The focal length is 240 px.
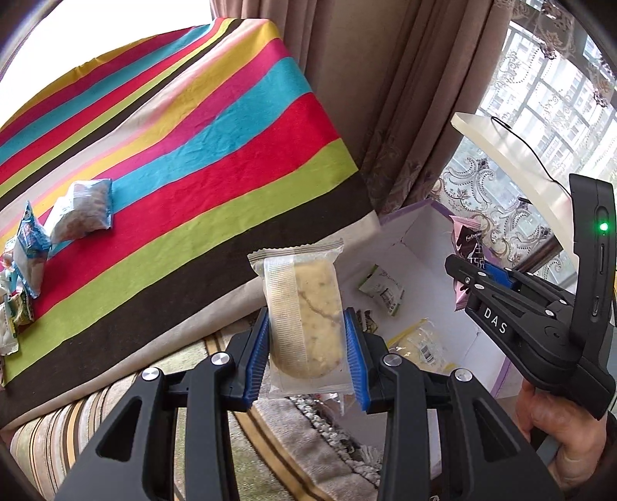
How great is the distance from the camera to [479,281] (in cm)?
13.0

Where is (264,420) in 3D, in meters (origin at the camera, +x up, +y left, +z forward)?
(-0.096, 0.026, 0.113)

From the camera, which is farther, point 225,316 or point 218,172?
point 218,172

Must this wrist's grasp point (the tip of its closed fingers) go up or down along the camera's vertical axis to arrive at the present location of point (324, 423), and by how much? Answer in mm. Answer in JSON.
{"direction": "down", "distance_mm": 77}

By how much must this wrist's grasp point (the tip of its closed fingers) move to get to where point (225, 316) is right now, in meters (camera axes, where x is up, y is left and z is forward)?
(-0.012, 0.064, 0.040)

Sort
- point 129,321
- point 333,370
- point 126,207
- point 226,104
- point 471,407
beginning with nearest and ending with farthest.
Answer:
point 471,407 → point 333,370 → point 129,321 → point 126,207 → point 226,104

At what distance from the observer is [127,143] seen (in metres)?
0.259

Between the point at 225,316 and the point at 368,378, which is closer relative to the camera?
the point at 368,378

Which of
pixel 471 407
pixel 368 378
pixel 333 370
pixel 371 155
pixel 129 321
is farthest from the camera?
pixel 371 155

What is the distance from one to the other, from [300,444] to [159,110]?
43.6 centimetres

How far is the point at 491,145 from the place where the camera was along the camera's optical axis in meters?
0.225

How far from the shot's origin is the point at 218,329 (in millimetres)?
169

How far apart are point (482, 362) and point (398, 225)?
0.952 ft

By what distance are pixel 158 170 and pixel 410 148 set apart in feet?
2.301

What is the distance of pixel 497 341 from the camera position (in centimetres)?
9.0

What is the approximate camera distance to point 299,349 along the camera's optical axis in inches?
4.02

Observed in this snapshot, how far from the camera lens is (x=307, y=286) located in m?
0.114

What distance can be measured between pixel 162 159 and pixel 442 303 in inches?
19.03

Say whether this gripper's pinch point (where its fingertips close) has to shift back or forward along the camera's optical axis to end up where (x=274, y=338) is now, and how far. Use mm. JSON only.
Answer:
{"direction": "back", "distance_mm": 25}

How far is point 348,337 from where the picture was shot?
9.8cm

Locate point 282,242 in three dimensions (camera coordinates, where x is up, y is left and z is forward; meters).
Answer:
(0.012, 0.024, 0.209)

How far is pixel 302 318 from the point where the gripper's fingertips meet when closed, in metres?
0.024

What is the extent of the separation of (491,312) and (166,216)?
0.275m

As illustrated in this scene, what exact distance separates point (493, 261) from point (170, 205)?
44.3 cm

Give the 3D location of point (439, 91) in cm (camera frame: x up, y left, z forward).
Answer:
(44.1, -34.9, 45.1)

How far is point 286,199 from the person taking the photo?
0.238m
